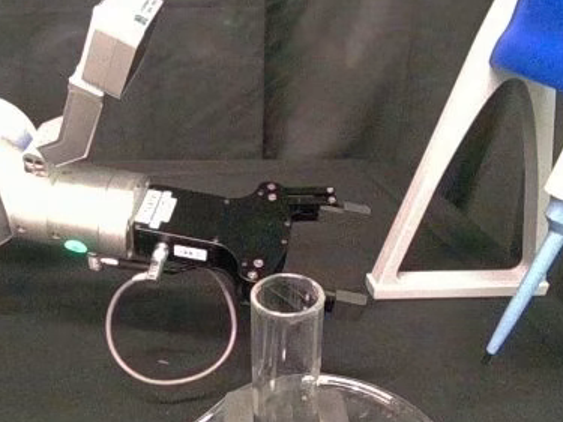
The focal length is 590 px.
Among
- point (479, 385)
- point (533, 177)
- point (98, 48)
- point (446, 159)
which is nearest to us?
point (98, 48)

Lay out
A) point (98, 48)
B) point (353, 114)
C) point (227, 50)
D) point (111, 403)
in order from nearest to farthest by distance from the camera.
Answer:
1. point (98, 48)
2. point (111, 403)
3. point (227, 50)
4. point (353, 114)

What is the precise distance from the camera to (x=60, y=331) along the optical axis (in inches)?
17.40

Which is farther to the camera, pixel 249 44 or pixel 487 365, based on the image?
pixel 249 44

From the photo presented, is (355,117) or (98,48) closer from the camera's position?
(98,48)

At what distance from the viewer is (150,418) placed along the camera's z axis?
0.371 meters

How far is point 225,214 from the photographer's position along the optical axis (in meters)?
0.381

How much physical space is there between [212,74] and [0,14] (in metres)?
0.266

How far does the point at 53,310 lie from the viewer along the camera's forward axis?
465mm

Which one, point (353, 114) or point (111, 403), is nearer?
point (111, 403)

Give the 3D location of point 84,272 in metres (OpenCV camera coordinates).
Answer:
(-0.178, 0.056, 0.522)

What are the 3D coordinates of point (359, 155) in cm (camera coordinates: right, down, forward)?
(11.1, -8.0, 86.8)

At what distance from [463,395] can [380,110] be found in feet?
1.615

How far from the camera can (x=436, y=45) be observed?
2.641ft

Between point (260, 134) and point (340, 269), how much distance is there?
30.0 centimetres

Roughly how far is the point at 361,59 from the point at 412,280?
373 millimetres

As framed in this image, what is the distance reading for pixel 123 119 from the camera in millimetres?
775

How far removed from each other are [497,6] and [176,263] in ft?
0.966

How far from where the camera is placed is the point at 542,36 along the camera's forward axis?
1.302 feet

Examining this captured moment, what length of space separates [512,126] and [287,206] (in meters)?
0.615

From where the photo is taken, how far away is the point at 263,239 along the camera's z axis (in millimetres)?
368

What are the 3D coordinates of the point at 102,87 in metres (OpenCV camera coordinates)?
(-0.089, -0.061, 0.290)

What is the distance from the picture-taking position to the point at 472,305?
0.534 metres
